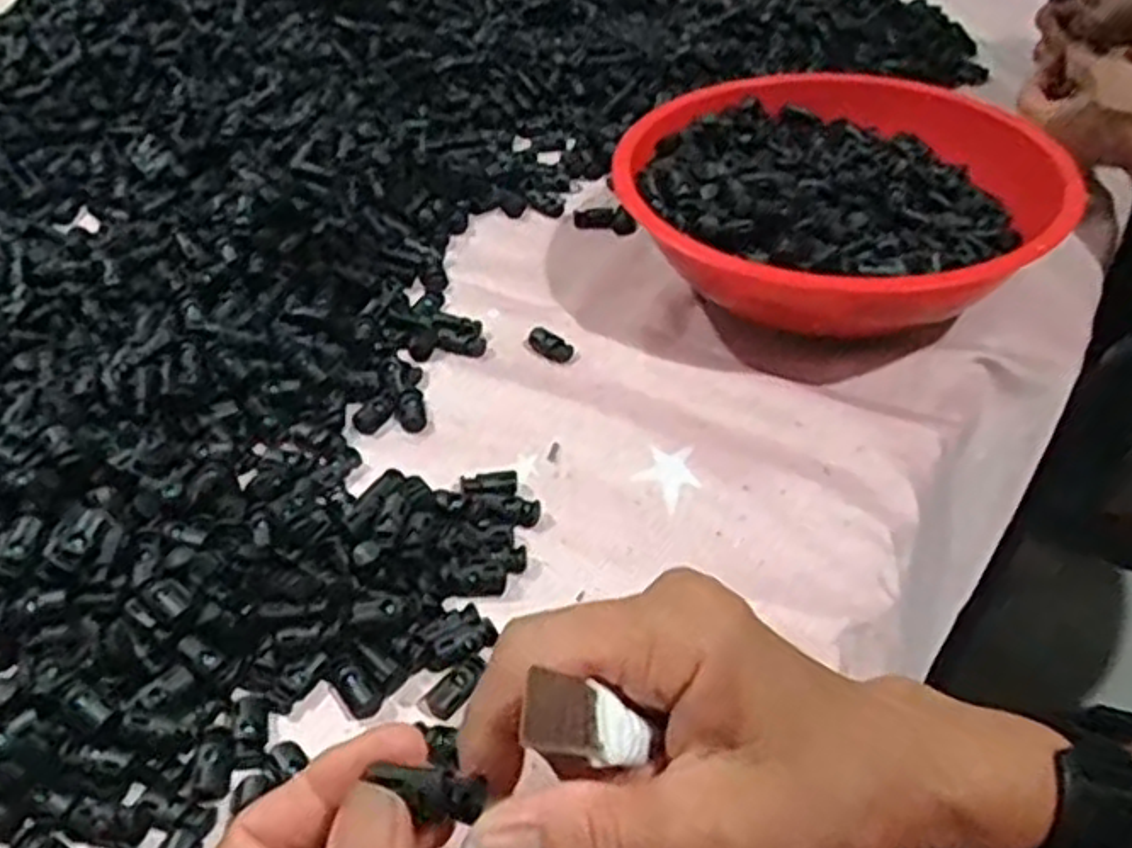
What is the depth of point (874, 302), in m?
0.540
